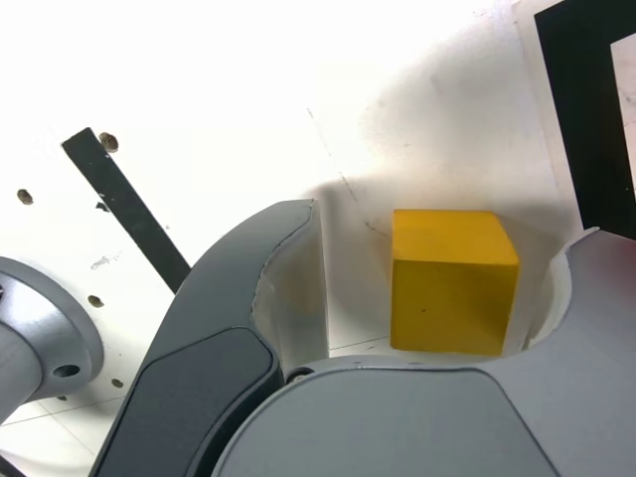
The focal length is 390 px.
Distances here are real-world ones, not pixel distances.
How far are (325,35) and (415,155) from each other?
54 mm

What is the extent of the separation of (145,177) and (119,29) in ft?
0.196

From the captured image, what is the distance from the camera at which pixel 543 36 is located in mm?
123

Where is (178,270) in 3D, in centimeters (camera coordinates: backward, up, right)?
(-19.9, -1.6, -7.0)

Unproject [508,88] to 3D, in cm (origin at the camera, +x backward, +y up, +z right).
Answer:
(-13.2, 5.2, 6.6)

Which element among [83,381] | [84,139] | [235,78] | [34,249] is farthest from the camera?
[83,381]

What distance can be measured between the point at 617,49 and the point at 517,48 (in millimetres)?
30

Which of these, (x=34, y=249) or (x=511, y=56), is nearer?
(x=511, y=56)

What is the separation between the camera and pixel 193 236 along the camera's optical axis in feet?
0.614

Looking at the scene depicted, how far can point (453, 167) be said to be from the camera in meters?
0.148

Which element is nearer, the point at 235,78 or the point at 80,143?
the point at 235,78

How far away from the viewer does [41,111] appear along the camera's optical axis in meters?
0.170

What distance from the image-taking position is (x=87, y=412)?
28.3 centimetres

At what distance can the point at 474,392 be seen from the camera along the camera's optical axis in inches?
2.19

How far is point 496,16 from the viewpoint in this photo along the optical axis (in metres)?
0.123

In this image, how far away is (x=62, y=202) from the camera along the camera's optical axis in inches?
7.56

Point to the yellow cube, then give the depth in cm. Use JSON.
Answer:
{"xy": [453, 282], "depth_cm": 12.7}

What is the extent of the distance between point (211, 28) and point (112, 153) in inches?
2.89
